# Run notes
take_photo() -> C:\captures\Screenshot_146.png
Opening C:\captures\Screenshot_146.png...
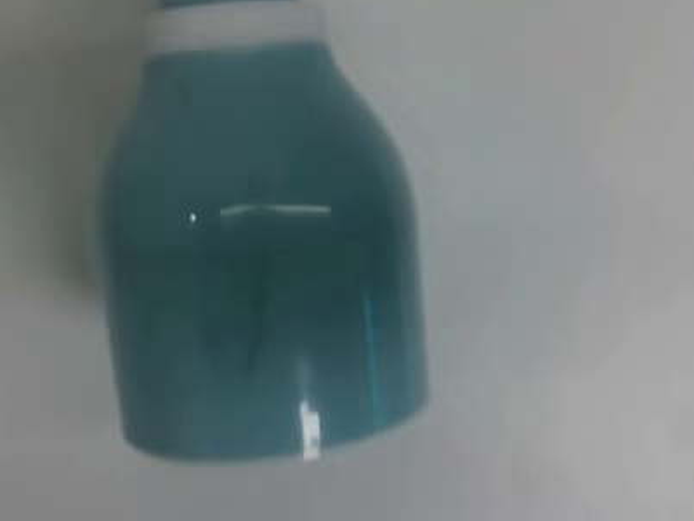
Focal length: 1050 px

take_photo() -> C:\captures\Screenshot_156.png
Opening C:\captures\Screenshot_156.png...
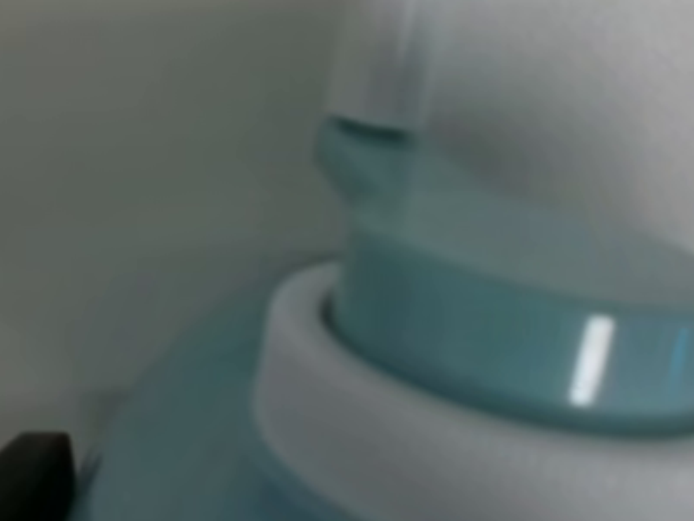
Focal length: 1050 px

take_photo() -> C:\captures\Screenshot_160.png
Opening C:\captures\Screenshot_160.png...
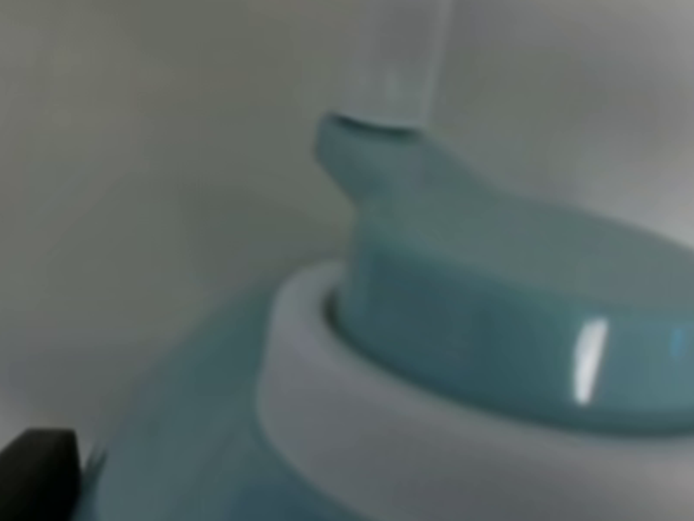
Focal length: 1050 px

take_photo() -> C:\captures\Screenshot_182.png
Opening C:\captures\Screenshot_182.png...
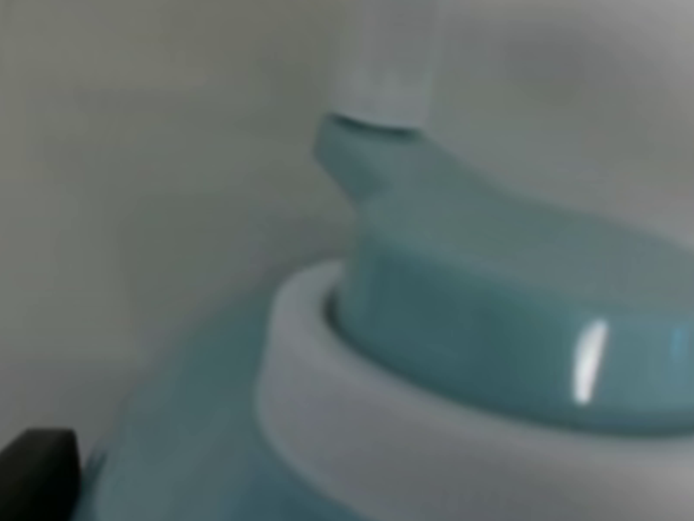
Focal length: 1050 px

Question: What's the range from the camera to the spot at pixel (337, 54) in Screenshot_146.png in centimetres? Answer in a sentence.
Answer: Judging by eye, the spot at pixel (337, 54) in Screenshot_146.png is 26.4 centimeters from the camera.

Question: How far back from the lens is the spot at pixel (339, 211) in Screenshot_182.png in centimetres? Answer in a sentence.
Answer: The distance from the camera to the spot at pixel (339, 211) in Screenshot_182.png comes out to 13.3 centimeters.

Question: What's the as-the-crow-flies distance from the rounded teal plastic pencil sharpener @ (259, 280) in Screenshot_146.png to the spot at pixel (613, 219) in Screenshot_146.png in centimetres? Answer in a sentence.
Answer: The straight-line distance between the rounded teal plastic pencil sharpener @ (259, 280) in Screenshot_146.png and the spot at pixel (613, 219) in Screenshot_146.png is 12.8 centimeters.

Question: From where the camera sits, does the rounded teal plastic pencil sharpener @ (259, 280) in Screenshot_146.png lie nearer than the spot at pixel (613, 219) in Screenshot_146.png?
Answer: yes

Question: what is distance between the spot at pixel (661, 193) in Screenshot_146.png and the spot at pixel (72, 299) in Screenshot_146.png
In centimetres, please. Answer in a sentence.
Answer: As the crow flies, the spot at pixel (661, 193) in Screenshot_146.png to the spot at pixel (72, 299) in Screenshot_146.png is 15.3 centimeters.

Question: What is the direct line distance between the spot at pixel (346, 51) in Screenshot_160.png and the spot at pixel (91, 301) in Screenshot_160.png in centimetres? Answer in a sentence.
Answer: Measured point to point, the spot at pixel (346, 51) in Screenshot_160.png and the spot at pixel (91, 301) in Screenshot_160.png are 5.2 centimeters apart.

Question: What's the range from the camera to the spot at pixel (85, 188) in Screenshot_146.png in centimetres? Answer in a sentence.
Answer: The spot at pixel (85, 188) in Screenshot_146.png lies at roughly 26.3 centimeters from the camera.

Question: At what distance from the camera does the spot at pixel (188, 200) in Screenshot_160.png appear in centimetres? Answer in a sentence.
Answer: Seen from the camera, the spot at pixel (188, 200) in Screenshot_160.png lies at a depth of 15.2 centimeters.

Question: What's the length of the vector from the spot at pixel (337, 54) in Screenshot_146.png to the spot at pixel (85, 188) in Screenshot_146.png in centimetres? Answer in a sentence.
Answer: The direct distance between the spot at pixel (337, 54) in Screenshot_146.png and the spot at pixel (85, 188) in Screenshot_146.png works out to 7.1 centimeters.

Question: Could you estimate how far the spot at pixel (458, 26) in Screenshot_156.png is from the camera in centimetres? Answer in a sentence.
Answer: The picture puts the spot at pixel (458, 26) in Screenshot_156.png at a depth of 12.4 centimeters.

